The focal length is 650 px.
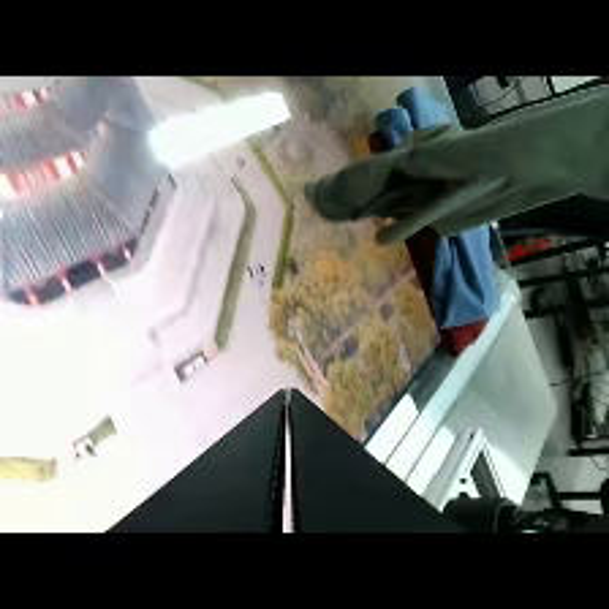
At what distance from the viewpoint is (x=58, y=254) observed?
46.7cm

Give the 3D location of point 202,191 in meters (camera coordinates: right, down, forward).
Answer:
(-0.074, -0.112, 0.591)

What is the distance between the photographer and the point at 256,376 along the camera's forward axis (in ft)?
1.984

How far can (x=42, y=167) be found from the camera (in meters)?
0.469

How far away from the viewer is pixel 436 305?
88.0 centimetres

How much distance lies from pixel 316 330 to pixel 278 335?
6.3 centimetres

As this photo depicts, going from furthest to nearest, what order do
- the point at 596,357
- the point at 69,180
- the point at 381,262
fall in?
1. the point at 596,357
2. the point at 381,262
3. the point at 69,180

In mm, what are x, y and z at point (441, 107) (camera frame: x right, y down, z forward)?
(228, -301, 945)

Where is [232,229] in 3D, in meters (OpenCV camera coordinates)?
(-0.048, -0.080, 0.613)

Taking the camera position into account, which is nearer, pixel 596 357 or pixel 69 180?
pixel 69 180

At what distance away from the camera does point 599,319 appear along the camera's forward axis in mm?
3774

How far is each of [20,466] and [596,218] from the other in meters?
1.584

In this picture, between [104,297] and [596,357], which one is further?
[596,357]

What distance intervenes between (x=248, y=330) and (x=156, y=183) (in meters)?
0.156

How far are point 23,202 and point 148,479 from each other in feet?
0.726

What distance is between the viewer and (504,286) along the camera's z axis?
1.103m

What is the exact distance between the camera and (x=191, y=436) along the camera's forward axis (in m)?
0.535

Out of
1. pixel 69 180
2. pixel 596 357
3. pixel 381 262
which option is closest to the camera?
pixel 69 180

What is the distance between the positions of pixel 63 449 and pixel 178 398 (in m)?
0.109

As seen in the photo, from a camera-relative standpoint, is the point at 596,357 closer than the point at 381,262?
No

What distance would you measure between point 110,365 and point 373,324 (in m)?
0.374

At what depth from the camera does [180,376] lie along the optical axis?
0.534 metres

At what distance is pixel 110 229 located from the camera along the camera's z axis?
19.88 inches
